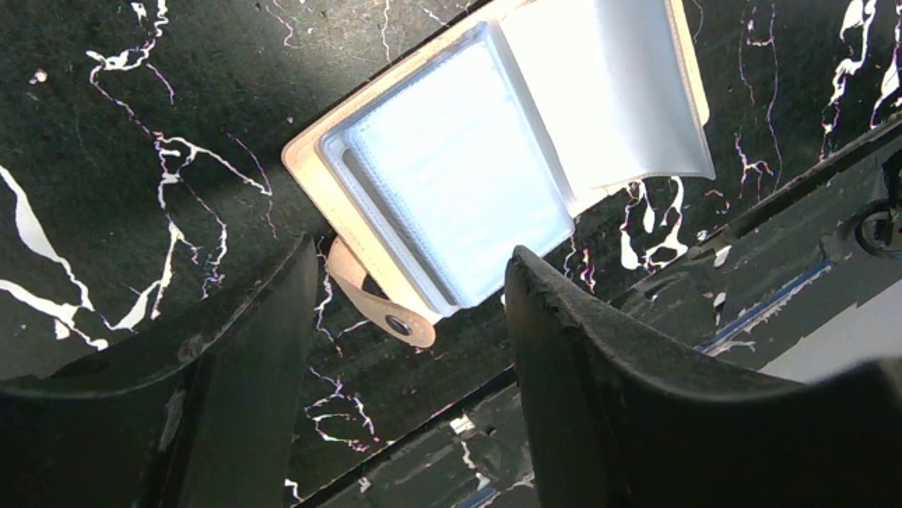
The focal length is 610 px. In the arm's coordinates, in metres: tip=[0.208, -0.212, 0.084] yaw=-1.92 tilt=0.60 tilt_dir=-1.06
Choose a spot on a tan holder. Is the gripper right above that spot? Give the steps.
Tan holder: pixel (399, 322)
Going straight down, the gripper lands at: (334, 163)
Offset right in the image ≈ 0.017 m
Offset up in the image ≈ -0.060 m
Image right, in the arm's axes = (cos(yaw), sin(yaw)) = (cos(-1.92), sin(-1.92)) = (-0.342, -0.940)
Image up, in the arm's axes = (-sin(yaw), cos(yaw)) = (0.940, -0.342)
Move = offset right * image right + offset up * image up = 0.017 * (-0.342, -0.940) + (-0.060) * (0.940, -0.342) = (-0.062, 0.005) m
Target = tip + move = (0.208, -0.212) + (-0.062, 0.005) = (0.146, -0.207) m
Distance to move = sqrt((-0.062)^2 + 0.005^2) = 0.062 m
Lined up (within 0.02 m)? 0.062 >= 0.02, so no
